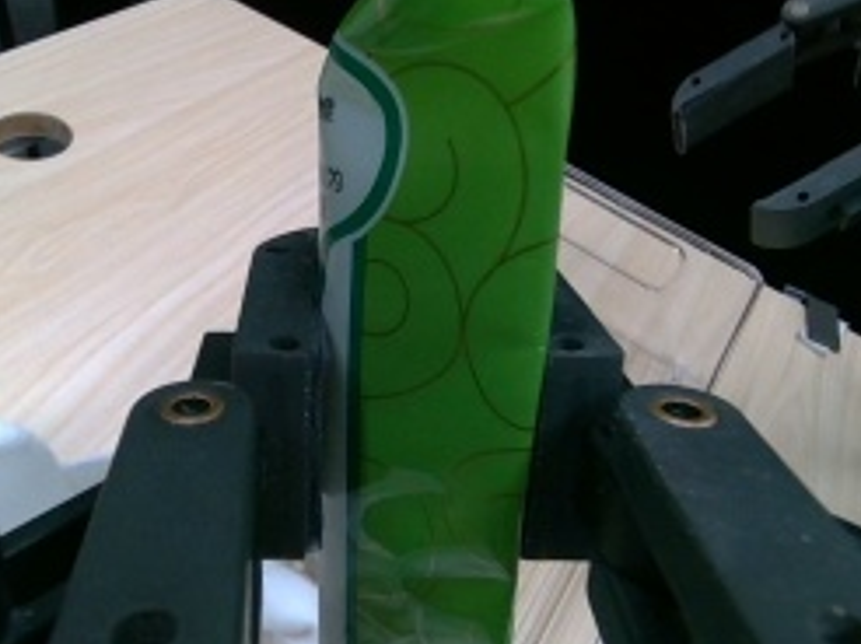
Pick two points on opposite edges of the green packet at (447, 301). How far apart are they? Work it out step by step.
Physical span ≈ 2.3 cm
Endpoints: (323, 301), (551, 301)
Span in pixels = 551 - 323 = 228 px
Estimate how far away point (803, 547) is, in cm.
5.8
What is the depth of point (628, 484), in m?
0.073
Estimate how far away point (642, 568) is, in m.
0.074
